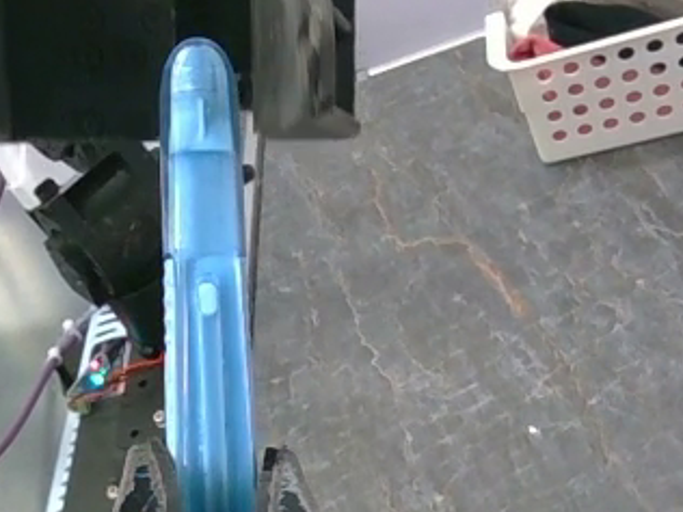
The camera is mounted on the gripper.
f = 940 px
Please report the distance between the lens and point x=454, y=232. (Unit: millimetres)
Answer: Approximately 604 mm
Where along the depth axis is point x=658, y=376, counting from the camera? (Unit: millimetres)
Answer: Approximately 476 mm
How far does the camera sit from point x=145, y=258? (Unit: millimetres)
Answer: Approximately 540 mm
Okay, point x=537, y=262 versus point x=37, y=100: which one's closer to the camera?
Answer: Point x=37, y=100
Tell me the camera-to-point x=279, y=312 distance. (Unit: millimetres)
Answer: Approximately 607 mm
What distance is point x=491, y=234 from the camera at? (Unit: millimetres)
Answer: Approximately 590 mm
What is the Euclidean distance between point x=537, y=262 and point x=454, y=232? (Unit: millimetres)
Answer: Approximately 63 mm
